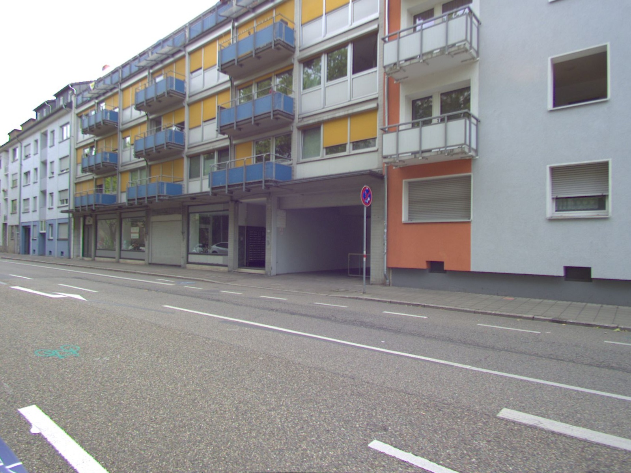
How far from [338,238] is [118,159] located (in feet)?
53.5

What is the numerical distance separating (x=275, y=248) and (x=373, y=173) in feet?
19.4

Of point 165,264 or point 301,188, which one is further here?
point 165,264

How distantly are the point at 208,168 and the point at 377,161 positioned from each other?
10084 mm

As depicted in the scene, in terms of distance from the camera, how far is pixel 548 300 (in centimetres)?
1030

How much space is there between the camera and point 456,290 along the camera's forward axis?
11974mm

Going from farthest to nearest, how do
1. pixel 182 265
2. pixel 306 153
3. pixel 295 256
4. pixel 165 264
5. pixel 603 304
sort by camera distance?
pixel 165 264 > pixel 182 265 > pixel 295 256 > pixel 306 153 > pixel 603 304

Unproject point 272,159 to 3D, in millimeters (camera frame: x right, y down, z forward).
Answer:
(-1879, -3259, 17004)

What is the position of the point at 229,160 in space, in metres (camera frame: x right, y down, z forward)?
(-4.11, -3.51, 18.50)

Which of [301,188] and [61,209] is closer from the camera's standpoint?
[301,188]

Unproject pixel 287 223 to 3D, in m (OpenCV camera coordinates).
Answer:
(-1.27, -0.59, 17.78)

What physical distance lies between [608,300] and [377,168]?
732 centimetres

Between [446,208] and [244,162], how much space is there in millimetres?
7997

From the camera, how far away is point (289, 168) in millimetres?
15935

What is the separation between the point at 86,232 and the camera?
29.3 m

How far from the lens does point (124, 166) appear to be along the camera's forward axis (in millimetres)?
25713

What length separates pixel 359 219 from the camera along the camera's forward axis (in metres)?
22.5

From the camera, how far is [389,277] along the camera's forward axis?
43.5 ft

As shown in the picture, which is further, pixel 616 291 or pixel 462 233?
pixel 462 233

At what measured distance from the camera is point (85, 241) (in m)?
29.5

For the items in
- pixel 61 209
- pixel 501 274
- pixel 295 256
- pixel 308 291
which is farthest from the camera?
pixel 61 209

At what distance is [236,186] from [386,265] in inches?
282

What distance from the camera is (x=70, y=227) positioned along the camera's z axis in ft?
103
